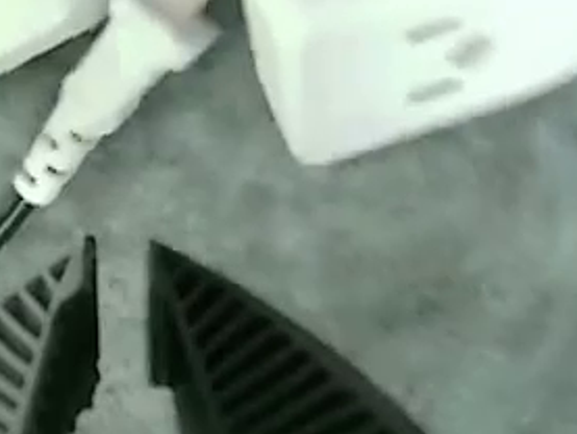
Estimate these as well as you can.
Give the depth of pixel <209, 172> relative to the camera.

I'd say 5.9 in.

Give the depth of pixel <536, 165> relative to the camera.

I'd say 5.9 in.

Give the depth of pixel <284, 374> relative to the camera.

I'd say 4.0 in.

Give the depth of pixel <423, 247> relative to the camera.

I'd say 6.1 in.

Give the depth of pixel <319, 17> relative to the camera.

I'd say 4.3 in.

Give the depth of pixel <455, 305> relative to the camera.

I'd say 6.2 in.

